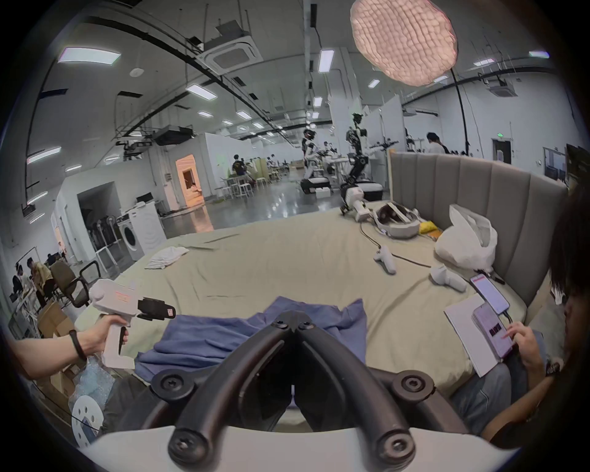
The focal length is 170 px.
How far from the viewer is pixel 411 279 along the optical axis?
449 mm

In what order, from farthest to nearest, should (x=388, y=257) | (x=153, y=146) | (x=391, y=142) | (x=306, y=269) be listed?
(x=153, y=146) > (x=391, y=142) > (x=306, y=269) > (x=388, y=257)

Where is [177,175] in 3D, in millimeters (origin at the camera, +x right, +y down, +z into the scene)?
(-5414, -2790, 6539)

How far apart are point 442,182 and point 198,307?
3.570ft

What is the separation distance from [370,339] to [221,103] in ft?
31.702

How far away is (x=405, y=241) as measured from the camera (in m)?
0.637

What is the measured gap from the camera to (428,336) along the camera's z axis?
272 millimetres

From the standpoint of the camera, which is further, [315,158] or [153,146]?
[153,146]

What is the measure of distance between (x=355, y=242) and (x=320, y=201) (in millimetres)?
2846

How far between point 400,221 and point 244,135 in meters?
8.549

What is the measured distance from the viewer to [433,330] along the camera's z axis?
28.0 centimetres

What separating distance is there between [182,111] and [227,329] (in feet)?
32.854

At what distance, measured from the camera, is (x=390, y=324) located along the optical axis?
336mm

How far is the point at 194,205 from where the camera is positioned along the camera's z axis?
22.482 ft

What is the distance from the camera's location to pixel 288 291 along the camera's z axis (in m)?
0.522

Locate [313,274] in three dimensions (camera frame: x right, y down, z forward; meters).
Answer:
(0.063, 0.129, 0.578)

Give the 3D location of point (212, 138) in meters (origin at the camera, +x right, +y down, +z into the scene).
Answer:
(-3.627, -4.290, 6.330)

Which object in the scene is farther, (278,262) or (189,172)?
(189,172)

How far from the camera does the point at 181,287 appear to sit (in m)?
0.606

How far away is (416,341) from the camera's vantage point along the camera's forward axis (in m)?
0.275

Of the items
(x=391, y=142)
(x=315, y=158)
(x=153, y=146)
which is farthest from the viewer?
(x=153, y=146)

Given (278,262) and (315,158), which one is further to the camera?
(315,158)

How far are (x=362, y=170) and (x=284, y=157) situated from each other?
580.0 cm
